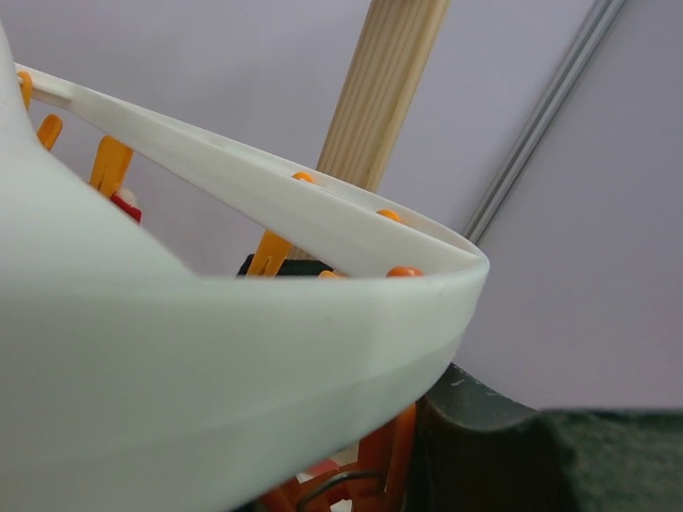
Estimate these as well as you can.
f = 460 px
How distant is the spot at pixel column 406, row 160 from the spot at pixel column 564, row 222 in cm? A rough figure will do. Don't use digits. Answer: twenty-nine centimetres
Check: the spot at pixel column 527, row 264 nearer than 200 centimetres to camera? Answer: yes
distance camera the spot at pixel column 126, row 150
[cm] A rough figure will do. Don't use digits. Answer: twenty-eight centimetres
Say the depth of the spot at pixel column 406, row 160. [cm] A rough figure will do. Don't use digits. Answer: seventy centimetres
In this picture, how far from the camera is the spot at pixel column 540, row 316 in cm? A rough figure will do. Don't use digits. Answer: seventy-eight centimetres
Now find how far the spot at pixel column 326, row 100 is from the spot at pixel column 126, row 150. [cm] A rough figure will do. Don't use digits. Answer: thirty-three centimetres
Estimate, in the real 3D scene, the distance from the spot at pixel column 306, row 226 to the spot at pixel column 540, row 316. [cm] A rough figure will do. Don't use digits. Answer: seventy-four centimetres
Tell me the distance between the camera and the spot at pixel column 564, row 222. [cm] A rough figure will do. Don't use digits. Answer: seventy-six centimetres
